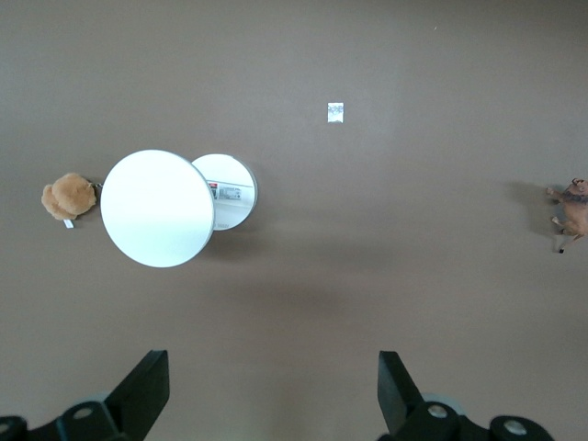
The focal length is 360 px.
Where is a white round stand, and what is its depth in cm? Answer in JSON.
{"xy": [230, 178], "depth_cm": 54.5}
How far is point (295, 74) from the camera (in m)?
0.547
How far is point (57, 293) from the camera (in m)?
0.609
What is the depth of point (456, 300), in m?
0.606
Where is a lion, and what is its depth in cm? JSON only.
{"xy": [574, 197], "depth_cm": 52.5}
